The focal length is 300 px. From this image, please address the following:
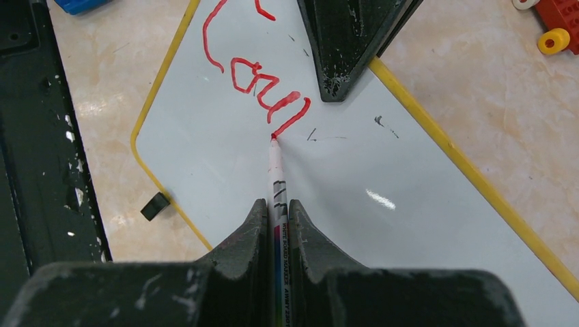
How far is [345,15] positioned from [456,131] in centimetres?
26.5

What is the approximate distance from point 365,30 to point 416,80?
23.9cm

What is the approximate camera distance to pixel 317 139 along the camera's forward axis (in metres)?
0.174

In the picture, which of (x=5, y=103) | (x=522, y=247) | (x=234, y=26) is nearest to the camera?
(x=522, y=247)

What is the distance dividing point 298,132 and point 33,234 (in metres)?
0.278

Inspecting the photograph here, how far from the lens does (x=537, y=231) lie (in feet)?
1.090

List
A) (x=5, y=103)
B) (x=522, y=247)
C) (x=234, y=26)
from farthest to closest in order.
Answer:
1. (x=5, y=103)
2. (x=234, y=26)
3. (x=522, y=247)

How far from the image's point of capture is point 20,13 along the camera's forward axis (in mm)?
297

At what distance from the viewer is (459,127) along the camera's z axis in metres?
0.338

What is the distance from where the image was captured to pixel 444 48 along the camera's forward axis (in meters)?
0.349

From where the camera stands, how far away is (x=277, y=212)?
12.1cm

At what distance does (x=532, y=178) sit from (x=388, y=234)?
0.281m

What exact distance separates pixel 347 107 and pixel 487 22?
329 mm

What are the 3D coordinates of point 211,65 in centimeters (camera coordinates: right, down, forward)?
(-5.1, -6.6, 19.2)

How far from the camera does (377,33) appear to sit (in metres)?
0.130

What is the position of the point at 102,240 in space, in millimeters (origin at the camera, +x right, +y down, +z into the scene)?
(-182, 73, 283)

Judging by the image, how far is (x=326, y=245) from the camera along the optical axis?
0.087 m

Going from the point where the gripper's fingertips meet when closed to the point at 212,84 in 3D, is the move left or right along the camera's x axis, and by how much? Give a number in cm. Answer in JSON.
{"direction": "left", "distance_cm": 4.8}

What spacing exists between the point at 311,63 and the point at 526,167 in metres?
0.327

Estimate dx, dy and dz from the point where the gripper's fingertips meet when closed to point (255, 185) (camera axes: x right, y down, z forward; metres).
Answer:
(-0.021, -0.006, 0.063)

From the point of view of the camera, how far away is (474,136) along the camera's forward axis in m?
0.339

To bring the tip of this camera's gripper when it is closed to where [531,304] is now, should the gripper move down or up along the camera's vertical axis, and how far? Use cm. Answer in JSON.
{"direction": "down", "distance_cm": 4.9}

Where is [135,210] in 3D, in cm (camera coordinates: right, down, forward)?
(-15.2, 4.4, 29.0)

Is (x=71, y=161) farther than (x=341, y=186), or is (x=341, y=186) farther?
(x=71, y=161)

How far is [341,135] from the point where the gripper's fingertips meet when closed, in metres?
0.053

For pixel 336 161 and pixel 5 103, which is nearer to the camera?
pixel 336 161

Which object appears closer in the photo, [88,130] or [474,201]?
[474,201]
